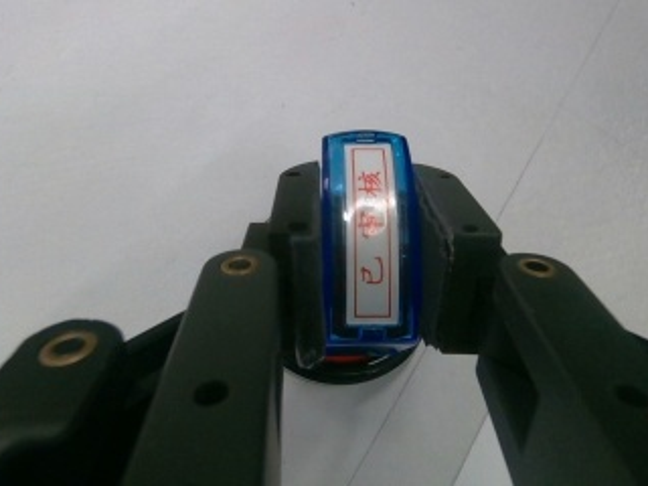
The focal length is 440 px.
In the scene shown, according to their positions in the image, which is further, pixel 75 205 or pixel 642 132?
pixel 642 132

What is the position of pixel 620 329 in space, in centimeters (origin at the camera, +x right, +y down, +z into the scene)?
(4.3, 1.3, 6.3)

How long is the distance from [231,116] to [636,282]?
0.191 m

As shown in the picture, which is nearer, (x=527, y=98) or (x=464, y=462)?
(x=464, y=462)

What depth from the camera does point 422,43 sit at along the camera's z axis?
22.4 centimetres

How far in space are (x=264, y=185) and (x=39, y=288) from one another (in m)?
0.086

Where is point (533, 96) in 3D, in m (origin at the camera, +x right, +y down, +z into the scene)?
(0.108, -0.076, 0.223)

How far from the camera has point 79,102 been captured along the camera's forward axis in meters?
0.179

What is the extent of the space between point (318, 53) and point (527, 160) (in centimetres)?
11.2

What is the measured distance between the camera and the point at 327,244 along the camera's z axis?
0.101 metres

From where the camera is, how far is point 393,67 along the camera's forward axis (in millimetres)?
214

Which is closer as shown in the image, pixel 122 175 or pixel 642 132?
pixel 122 175

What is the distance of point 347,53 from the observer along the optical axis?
0.213 meters

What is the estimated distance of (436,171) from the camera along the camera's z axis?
4.41 inches

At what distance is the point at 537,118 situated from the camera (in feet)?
0.712

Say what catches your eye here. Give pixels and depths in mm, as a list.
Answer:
- blue stamp (371, 244): 100 mm

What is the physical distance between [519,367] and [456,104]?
0.542ft

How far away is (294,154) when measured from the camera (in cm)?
18.6
